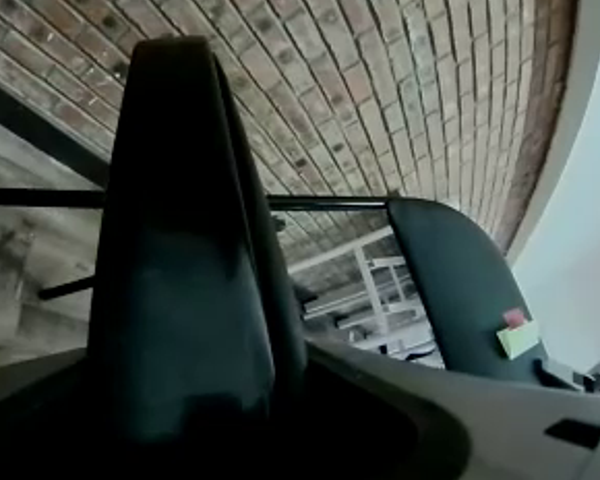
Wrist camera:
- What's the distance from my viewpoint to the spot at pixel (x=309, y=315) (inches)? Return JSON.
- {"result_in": 76.8}
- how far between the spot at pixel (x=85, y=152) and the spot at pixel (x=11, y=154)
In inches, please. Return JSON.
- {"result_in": 7.2}
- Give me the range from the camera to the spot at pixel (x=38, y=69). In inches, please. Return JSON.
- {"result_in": 16.1}
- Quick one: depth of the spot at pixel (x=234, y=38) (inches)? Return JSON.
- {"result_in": 20.4}
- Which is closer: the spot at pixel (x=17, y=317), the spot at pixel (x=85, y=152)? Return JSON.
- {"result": "spot at pixel (x=17, y=317)"}
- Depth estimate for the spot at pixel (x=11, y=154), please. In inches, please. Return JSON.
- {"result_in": 18.6}
